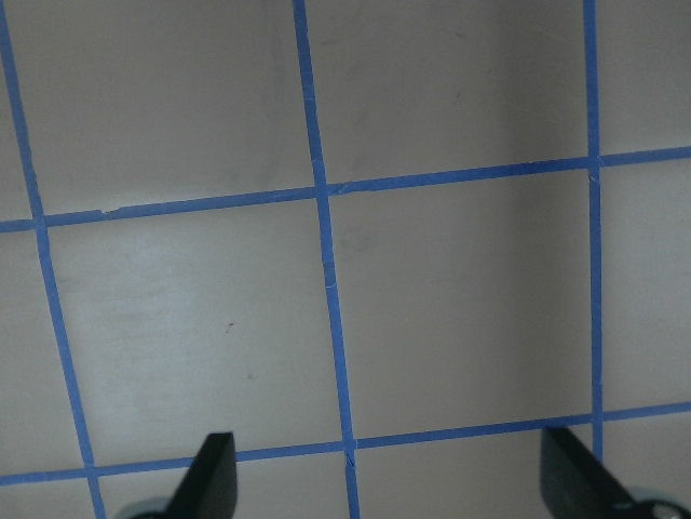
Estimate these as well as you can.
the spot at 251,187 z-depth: 17 in.
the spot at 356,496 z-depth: 19 in.
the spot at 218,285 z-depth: 18 in.
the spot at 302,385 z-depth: 18 in.
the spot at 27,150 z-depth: 17 in.
